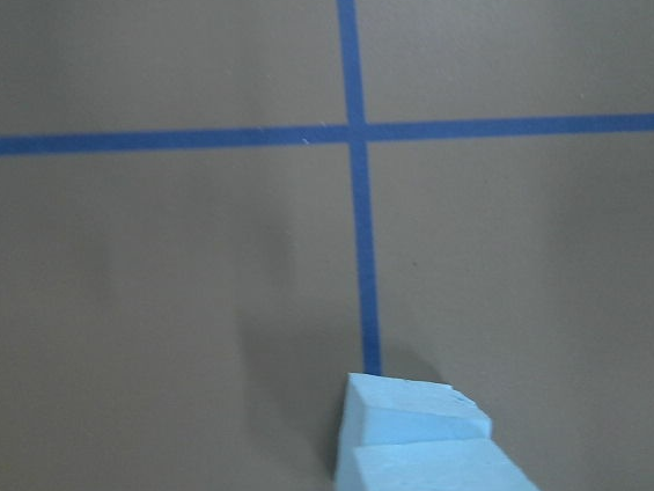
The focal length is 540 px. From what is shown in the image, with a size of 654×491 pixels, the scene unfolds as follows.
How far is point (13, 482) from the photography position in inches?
10.68

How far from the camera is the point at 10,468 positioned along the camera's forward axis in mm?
271

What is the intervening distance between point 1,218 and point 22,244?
0.016 meters

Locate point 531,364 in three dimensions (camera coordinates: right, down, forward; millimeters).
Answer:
(111, 64, 289)

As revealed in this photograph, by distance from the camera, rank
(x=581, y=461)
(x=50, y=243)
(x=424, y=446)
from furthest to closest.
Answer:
1. (x=581, y=461)
2. (x=50, y=243)
3. (x=424, y=446)

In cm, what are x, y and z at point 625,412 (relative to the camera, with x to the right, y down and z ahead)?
(16.6, 9.3, 29.3)

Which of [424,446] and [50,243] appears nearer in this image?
[424,446]

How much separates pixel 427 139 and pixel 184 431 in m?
0.196

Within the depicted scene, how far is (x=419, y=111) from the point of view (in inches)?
11.07

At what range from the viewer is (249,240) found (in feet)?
0.908

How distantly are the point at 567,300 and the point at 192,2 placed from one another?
0.251 meters

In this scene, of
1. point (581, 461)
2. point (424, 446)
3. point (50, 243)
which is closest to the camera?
point (424, 446)

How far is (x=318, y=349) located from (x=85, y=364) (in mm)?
117

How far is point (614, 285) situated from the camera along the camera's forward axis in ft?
0.954

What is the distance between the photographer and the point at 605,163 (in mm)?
289

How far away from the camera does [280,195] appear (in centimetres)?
27.7

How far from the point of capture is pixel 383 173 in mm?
281

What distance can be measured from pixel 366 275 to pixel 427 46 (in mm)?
124

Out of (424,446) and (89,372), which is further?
(89,372)

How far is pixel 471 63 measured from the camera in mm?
282

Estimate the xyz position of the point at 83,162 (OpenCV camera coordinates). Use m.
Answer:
(-0.121, -0.041, 0.270)

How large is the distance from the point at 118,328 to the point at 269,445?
0.319ft
